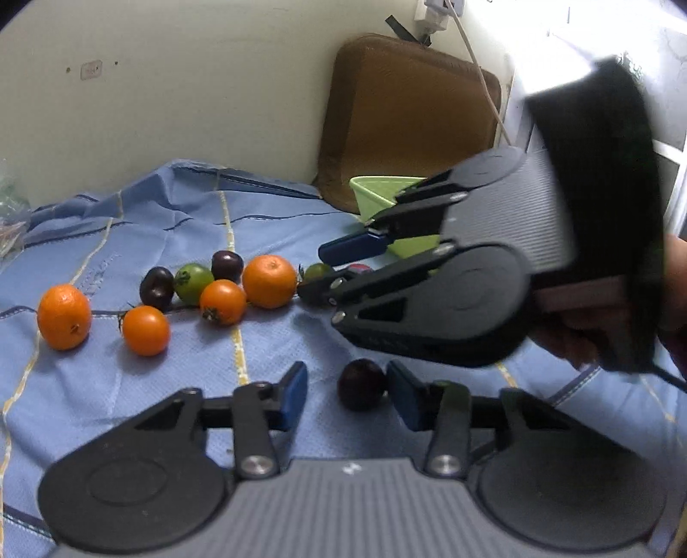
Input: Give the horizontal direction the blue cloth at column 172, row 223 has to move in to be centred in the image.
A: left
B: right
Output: B
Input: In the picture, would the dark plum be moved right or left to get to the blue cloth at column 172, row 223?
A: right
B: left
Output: B
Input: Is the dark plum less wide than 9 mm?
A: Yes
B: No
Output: B
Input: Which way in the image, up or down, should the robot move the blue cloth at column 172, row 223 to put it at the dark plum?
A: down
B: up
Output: A
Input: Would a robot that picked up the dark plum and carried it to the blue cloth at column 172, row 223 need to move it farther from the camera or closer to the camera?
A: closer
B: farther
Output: B
